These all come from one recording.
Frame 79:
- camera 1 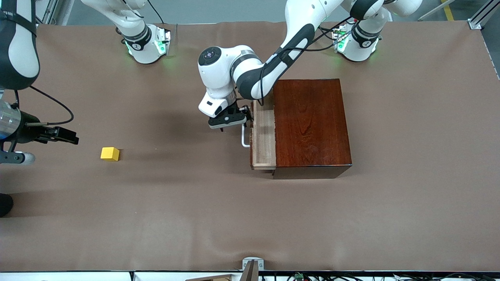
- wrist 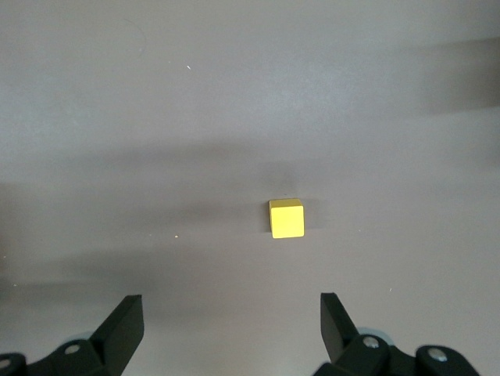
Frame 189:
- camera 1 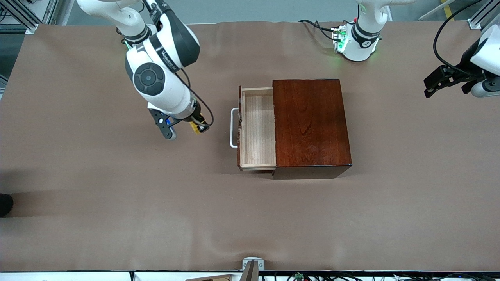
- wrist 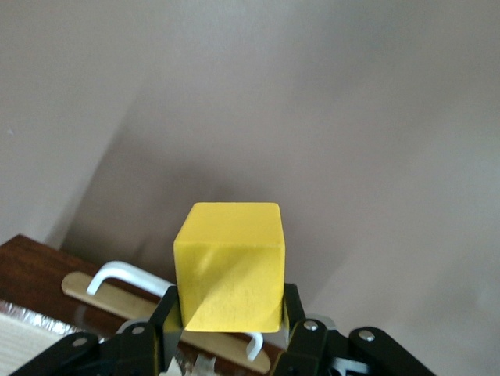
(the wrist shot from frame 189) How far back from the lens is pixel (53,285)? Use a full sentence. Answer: The camera sees pixel (53,285) at a depth of 24.3 cm.
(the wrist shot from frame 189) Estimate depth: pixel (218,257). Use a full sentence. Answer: The distance from the camera to pixel (218,257) is 12.9 cm.
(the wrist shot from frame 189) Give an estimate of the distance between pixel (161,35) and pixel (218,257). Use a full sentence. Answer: In the real scene, pixel (161,35) and pixel (218,257) are separated by 29.2 cm, point to point.
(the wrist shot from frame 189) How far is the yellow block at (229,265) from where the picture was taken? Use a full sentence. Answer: The depth at the yellow block at (229,265) is 13.0 cm.
